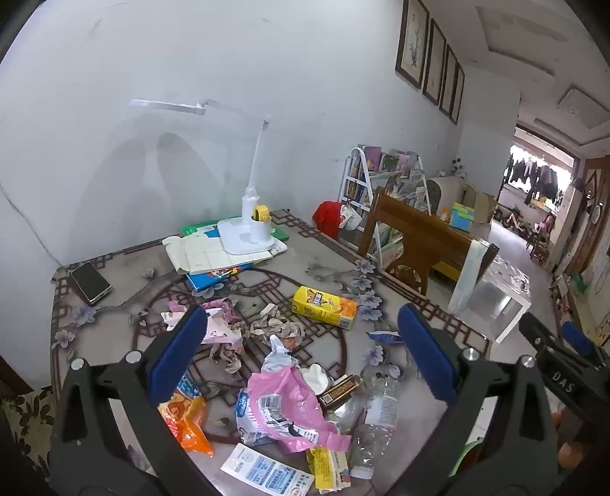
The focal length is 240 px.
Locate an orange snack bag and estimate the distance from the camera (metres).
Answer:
(186,419), 0.218 metres

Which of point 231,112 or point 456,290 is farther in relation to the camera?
point 231,112

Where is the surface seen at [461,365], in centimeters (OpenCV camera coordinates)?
(5.8, 4.6, 6.2)

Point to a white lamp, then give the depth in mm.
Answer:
(250,229), 642 mm

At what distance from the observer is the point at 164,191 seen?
0.607 metres

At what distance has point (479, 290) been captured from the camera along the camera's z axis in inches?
72.65

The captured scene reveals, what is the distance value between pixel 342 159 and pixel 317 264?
658 millimetres

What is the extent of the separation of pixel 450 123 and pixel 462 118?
0.703 metres

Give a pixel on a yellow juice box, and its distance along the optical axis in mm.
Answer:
(324,307), 471 mm

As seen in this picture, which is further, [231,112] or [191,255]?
[231,112]

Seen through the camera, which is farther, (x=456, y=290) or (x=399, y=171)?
(x=399, y=171)

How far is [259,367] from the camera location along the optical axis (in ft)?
1.186

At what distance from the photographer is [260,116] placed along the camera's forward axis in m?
0.589

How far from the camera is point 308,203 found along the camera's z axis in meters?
1.083

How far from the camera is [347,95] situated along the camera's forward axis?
0.918 metres

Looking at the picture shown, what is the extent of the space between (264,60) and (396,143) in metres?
1.099

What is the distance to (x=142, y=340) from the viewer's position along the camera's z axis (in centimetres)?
34.4

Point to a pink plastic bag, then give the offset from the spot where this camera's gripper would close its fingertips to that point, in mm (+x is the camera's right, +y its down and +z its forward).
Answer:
(281, 404), offset (-25, 160, 96)

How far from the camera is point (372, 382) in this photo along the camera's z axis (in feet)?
1.164

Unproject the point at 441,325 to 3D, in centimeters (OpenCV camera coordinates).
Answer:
(34.6, 21.5, 48.6)

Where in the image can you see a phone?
[91, 281]

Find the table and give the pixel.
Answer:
[421,376]

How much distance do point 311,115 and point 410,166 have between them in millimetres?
967
